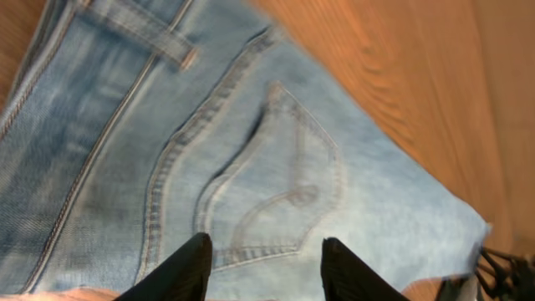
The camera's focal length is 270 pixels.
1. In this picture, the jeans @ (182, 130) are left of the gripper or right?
left
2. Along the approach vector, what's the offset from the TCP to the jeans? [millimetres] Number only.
78
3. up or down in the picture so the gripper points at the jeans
up
